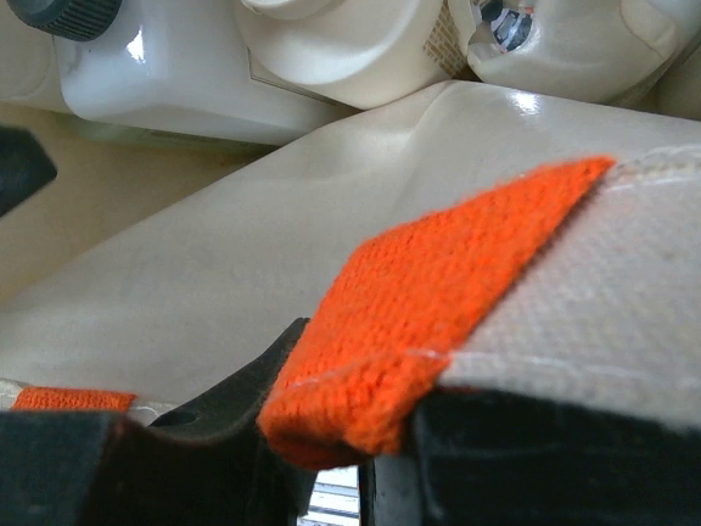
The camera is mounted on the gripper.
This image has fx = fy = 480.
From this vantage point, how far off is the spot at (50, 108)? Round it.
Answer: about 18 centimeters
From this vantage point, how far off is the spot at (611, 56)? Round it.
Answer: about 13 centimeters
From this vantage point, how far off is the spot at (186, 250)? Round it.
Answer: about 18 centimeters
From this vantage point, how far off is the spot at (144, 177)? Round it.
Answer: about 24 centimeters
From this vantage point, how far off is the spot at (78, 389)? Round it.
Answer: about 15 centimeters
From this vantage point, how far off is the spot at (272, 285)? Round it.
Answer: about 17 centimeters
